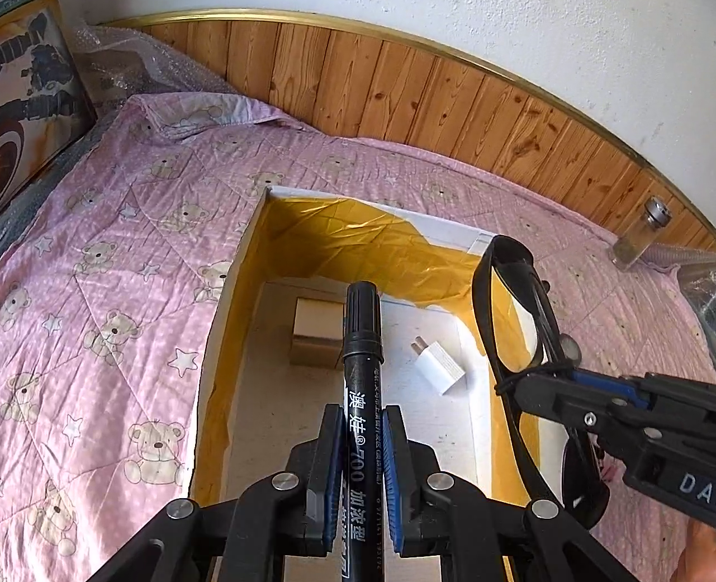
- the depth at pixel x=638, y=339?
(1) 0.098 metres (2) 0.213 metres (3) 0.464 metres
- 3
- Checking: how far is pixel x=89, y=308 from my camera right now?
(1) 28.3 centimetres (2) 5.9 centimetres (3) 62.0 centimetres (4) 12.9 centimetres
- 1
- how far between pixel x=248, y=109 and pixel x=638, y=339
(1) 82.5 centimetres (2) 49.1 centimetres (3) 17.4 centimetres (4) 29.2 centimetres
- 1
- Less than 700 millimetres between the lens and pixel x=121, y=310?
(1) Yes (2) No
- 1
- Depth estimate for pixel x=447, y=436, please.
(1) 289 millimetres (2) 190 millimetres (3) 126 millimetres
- 1
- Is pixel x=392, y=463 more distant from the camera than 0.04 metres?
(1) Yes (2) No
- 1
